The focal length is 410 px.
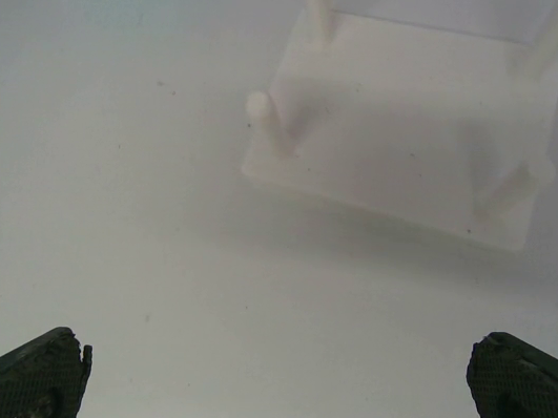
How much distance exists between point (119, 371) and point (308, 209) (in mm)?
151

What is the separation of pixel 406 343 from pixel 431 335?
14mm

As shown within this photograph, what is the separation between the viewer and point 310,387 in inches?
8.93

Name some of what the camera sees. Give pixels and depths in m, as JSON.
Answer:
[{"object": "white peg plate", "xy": [418, 146], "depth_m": 0.245}]

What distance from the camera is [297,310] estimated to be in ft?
0.783

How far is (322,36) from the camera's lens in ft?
0.881

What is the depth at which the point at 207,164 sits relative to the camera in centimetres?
27.2

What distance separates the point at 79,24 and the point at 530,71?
1.056ft

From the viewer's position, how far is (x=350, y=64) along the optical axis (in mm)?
268

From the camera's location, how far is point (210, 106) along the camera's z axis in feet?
0.929

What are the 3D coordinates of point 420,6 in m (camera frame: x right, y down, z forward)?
(0.096, -0.136, 0.278)

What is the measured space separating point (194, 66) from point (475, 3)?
0.637ft

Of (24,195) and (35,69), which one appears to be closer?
(24,195)

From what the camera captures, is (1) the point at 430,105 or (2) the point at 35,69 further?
(2) the point at 35,69

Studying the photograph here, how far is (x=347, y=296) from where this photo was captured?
0.236 metres

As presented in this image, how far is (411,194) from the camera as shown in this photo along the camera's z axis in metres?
0.237

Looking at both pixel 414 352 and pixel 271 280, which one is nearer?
pixel 414 352

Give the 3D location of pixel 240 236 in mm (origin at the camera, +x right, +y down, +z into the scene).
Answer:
(-24, 17, 256)
